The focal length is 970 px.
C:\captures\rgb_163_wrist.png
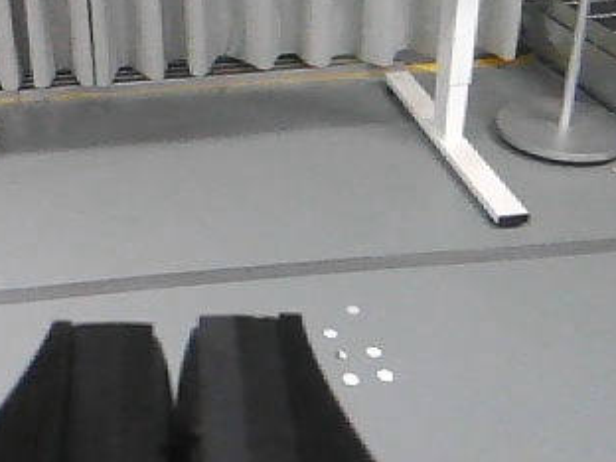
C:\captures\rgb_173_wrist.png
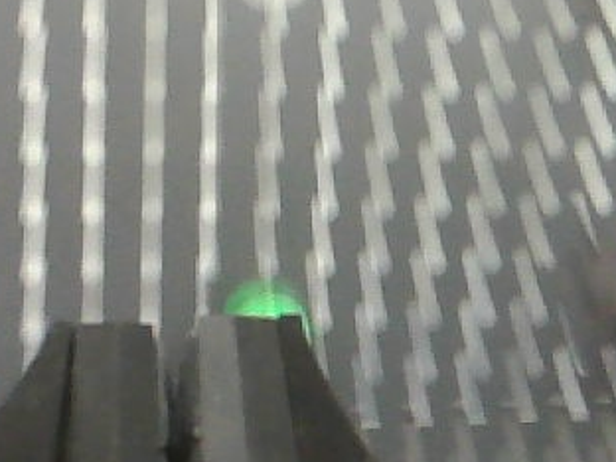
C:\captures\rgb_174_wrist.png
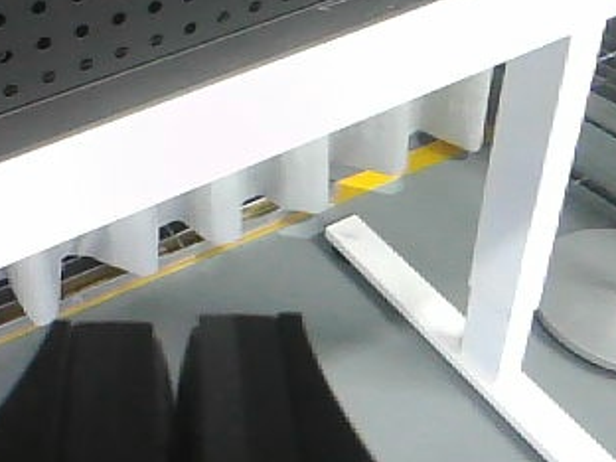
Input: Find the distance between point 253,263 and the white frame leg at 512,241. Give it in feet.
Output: About 1.5 feet.
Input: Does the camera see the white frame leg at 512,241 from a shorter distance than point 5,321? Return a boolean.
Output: true
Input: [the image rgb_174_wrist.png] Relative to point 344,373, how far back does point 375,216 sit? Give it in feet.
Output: Point 375,216 sits 0.8 feet further back.
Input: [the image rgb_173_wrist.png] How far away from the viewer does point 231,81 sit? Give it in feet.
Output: Around 0.8 feet.
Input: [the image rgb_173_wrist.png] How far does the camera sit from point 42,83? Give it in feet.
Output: Close to 0.8 feet.
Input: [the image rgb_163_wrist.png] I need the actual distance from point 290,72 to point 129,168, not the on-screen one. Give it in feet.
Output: Roughly 1.9 feet in a straight line.
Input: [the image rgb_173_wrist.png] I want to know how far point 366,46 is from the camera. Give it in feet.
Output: Looks like 0.8 feet.
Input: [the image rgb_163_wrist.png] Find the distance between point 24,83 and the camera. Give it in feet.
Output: Close to 7.3 feet.
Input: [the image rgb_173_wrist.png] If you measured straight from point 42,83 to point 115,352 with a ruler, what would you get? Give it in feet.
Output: Around 0.5 feet, point to point.
